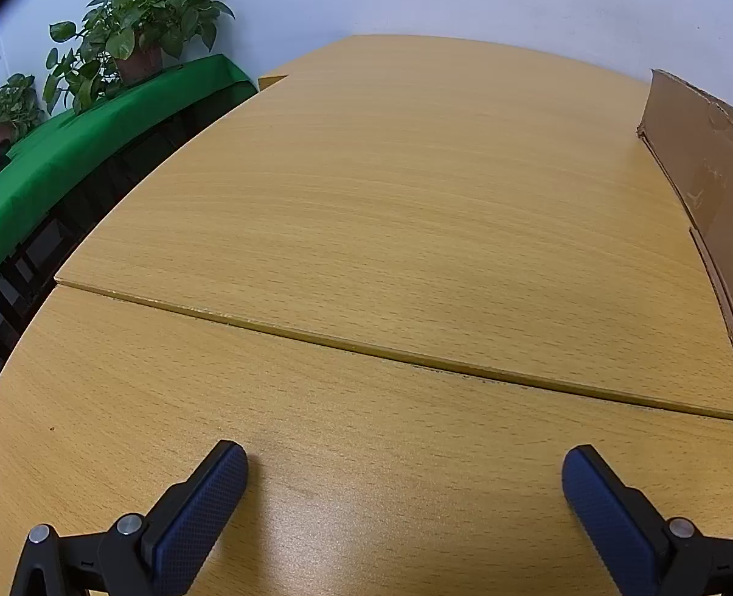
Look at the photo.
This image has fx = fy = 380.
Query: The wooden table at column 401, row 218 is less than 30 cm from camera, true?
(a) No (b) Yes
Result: b
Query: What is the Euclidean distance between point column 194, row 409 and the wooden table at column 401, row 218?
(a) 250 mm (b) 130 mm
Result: b
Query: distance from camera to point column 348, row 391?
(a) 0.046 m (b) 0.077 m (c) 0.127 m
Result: c
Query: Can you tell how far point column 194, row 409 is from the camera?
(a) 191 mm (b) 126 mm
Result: b
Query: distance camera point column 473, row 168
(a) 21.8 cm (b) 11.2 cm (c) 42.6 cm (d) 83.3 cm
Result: a
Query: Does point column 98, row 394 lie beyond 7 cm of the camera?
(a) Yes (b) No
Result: a
